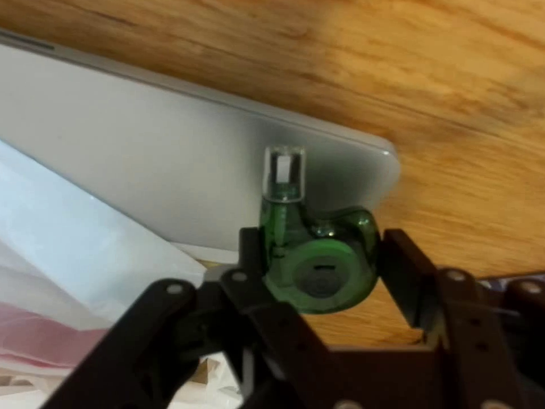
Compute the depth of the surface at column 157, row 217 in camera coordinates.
195 mm

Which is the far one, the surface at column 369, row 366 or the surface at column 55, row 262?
the surface at column 55, row 262

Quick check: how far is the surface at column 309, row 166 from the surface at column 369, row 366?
94 mm

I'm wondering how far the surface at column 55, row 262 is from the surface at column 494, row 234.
213 mm

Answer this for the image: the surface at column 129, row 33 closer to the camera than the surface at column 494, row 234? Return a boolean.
true

